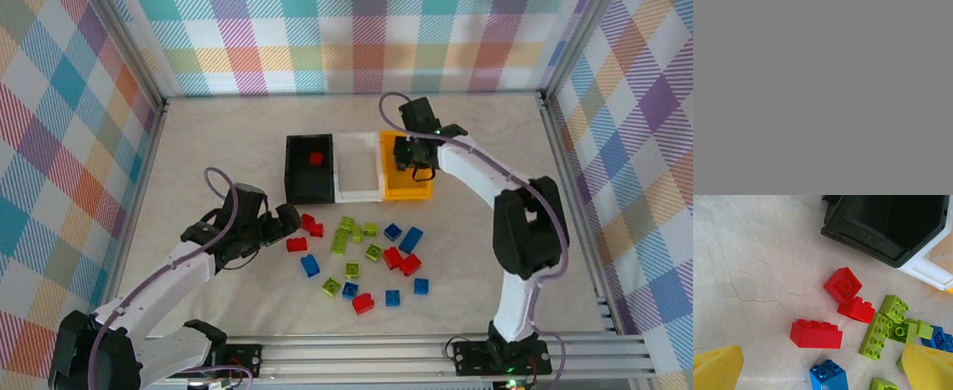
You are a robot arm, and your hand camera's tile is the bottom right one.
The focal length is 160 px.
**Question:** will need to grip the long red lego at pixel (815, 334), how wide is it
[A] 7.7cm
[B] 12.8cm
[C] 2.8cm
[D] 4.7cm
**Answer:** [C] 2.8cm

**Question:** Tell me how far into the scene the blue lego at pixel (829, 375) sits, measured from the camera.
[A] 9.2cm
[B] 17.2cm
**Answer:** [B] 17.2cm

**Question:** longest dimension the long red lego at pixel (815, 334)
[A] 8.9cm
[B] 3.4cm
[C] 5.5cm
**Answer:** [C] 5.5cm

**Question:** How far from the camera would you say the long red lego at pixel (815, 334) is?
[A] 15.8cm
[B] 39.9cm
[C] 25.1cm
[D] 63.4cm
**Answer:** [A] 15.8cm

